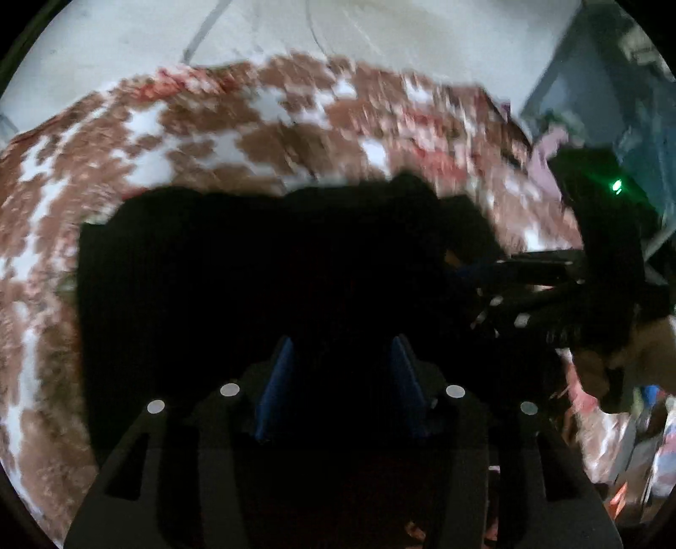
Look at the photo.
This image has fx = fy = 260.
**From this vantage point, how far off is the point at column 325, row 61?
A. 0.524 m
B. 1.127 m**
A

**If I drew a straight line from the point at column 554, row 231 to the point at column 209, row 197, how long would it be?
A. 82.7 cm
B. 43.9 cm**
A

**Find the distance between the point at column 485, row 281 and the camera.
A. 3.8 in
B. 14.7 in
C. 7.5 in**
C

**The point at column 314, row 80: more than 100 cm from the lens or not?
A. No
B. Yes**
A

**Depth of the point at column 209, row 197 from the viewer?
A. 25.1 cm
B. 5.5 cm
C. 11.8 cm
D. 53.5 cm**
A

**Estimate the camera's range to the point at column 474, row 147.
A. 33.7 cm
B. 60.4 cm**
B

